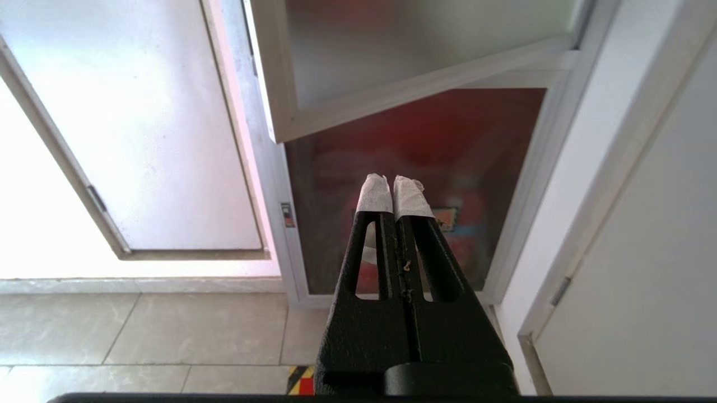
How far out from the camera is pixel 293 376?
1.18 metres

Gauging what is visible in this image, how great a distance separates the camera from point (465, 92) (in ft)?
2.42

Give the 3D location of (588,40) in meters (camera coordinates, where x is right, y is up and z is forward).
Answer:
(0.414, 0.292, 0.648)

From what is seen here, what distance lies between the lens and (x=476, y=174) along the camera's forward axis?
87.0 cm

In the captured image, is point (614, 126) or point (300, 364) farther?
point (300, 364)

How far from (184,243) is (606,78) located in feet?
4.38

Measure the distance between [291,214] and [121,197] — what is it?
2.145 ft

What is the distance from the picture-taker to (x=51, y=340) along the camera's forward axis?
4.221 feet

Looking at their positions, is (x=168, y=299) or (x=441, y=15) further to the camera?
(x=168, y=299)

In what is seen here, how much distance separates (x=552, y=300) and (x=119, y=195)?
131.9cm

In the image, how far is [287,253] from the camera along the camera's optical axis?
1.03 metres

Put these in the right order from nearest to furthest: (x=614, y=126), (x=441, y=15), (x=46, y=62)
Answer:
(x=441, y=15) → (x=614, y=126) → (x=46, y=62)

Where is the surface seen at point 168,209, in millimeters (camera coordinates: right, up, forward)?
(-643, -26, 1217)

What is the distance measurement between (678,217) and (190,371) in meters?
1.34

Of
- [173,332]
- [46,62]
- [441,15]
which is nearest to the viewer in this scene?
[441,15]

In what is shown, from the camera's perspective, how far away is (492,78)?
717mm

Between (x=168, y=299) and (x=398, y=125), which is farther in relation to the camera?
(x=168, y=299)

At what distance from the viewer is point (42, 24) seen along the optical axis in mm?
855

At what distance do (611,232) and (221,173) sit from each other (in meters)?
1.02

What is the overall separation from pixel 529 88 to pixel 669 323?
1.551 feet

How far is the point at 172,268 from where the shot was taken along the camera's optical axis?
136.3cm

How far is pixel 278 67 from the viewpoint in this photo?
372 mm

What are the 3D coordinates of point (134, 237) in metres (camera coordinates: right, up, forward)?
(-0.814, -0.129, 1.303)
